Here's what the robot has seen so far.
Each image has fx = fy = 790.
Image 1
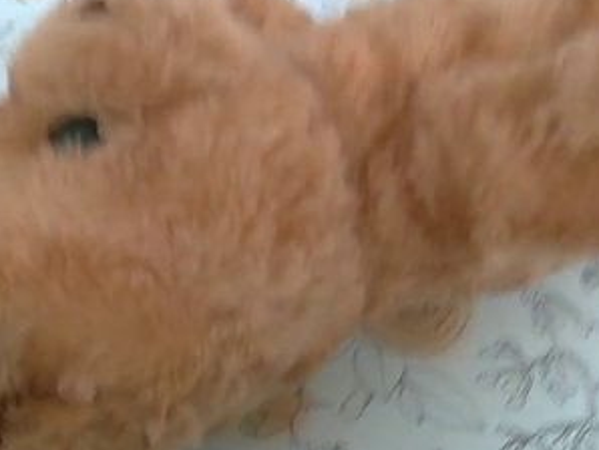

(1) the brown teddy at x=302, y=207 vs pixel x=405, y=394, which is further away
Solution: Pixel x=405, y=394
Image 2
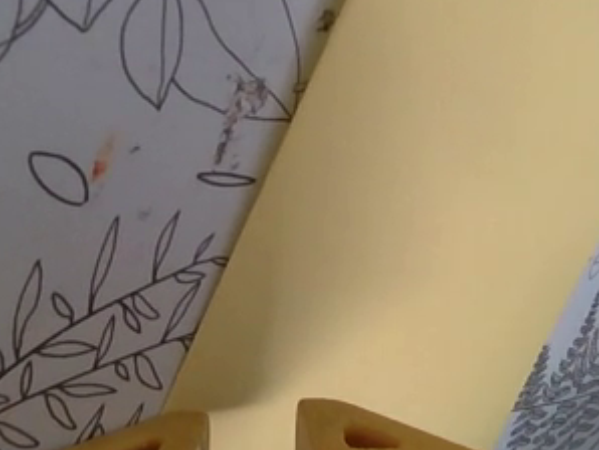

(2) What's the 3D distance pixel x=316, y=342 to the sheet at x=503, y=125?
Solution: 4.0 centimetres
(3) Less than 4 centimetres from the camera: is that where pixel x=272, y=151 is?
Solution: No
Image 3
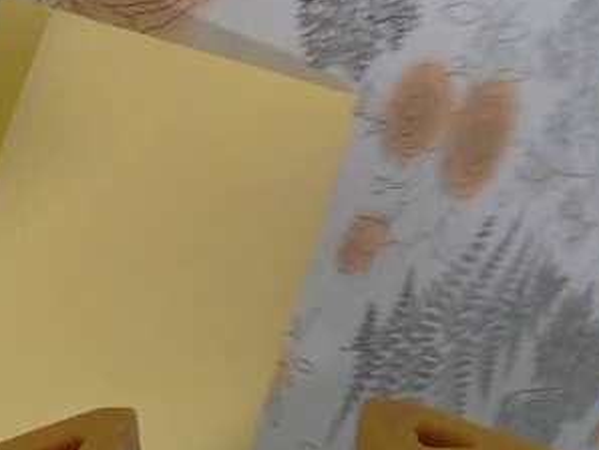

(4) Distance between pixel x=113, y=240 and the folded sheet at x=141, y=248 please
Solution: 0.7 centimetres
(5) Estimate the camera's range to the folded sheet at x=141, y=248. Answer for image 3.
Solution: 14.2 centimetres
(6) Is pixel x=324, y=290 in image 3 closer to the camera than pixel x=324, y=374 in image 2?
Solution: No
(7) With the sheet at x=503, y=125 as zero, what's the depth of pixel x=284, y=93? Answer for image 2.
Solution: -3.3 centimetres
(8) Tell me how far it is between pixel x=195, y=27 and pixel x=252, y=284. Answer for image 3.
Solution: 5.4 centimetres
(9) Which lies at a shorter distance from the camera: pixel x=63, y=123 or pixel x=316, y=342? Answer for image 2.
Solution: Pixel x=63, y=123
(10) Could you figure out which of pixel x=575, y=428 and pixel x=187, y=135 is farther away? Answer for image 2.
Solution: Pixel x=575, y=428
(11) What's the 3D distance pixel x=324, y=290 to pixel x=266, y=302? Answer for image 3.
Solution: 4.9 centimetres
